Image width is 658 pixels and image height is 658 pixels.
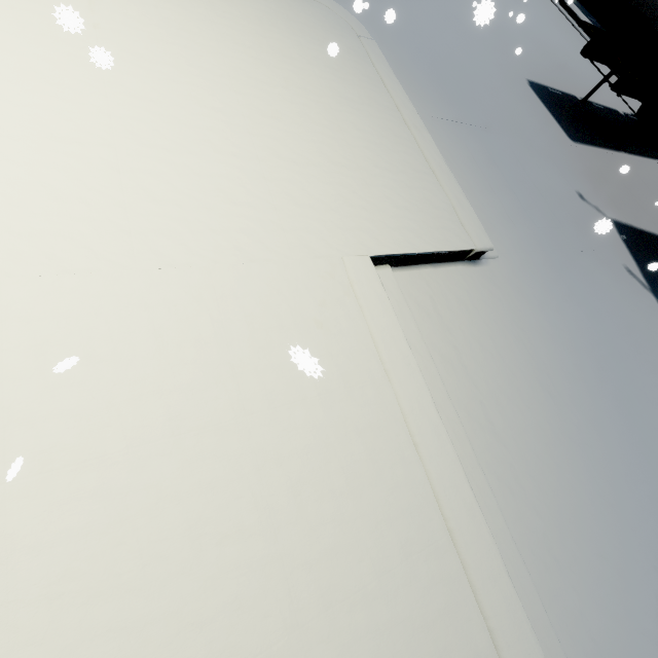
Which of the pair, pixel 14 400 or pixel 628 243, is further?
pixel 628 243

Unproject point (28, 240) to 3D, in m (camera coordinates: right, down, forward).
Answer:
(-2.03, -0.60, 2.22)

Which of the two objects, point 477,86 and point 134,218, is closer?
point 134,218

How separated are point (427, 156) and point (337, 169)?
1632mm

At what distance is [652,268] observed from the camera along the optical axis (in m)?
4.07

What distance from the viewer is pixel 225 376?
2336 millimetres

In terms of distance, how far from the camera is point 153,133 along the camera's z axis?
300 centimetres

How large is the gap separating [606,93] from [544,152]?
8.54 meters

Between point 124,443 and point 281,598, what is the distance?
4.24 feet

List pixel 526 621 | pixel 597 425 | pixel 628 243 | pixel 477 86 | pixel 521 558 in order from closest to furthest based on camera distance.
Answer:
pixel 526 621, pixel 521 558, pixel 597 425, pixel 628 243, pixel 477 86

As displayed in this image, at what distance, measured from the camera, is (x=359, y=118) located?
440cm

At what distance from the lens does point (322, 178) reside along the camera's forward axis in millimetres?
3633

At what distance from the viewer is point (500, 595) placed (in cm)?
238

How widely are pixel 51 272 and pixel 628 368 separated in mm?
6888

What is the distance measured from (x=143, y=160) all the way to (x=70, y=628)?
10.4 ft

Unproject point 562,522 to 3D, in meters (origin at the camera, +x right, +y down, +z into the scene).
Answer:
(2.31, 1.91, 3.25)

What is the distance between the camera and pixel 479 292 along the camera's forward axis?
4.25 metres

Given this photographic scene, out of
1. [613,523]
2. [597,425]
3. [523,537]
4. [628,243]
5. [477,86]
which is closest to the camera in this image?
[523,537]

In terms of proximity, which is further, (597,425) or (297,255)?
(597,425)

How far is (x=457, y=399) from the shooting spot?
133 inches

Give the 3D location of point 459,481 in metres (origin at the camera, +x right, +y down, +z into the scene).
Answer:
(1.04, 1.22, 2.64)

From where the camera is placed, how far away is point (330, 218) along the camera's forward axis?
341 centimetres

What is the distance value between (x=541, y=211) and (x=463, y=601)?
20.2 ft
